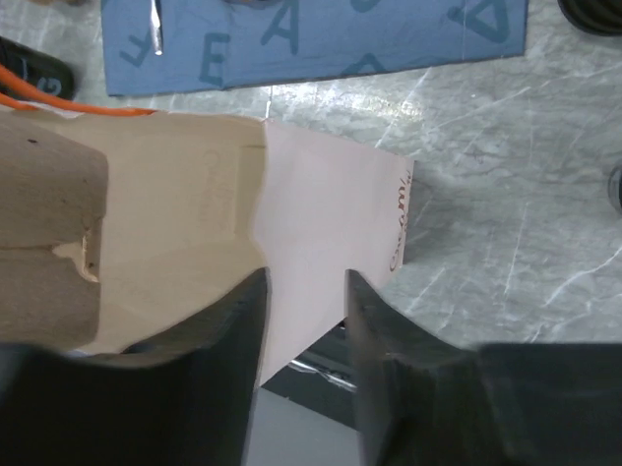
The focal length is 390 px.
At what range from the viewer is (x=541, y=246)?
34.4 centimetres

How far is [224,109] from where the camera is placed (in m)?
0.46

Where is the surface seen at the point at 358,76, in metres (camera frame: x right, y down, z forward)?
(0.049, -0.160, 0.391)

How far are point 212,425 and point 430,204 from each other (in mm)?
338

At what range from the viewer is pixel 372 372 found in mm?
78

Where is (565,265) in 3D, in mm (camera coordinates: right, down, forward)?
(228, 30, 339)

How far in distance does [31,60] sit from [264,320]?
55.2 centimetres

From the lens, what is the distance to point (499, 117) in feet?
1.13

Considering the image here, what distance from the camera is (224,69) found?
1.475ft

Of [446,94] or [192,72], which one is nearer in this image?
[446,94]

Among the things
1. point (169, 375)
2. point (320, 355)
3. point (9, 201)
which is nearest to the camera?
point (169, 375)

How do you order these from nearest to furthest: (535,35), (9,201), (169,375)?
1. (169,375)
2. (9,201)
3. (535,35)

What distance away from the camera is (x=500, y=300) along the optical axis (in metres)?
0.36

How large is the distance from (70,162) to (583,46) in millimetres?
383

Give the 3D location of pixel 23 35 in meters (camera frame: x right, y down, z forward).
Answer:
(-0.434, -0.298, 0.587)

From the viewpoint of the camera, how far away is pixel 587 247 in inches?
12.99

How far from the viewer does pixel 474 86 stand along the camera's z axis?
34.9 centimetres

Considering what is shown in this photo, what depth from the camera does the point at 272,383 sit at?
47.9 centimetres

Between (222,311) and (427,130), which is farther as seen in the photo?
(427,130)

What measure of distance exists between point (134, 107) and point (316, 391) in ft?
1.43

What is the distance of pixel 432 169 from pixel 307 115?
14.6 cm

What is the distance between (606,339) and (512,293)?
0.09 metres

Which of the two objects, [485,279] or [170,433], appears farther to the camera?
[485,279]
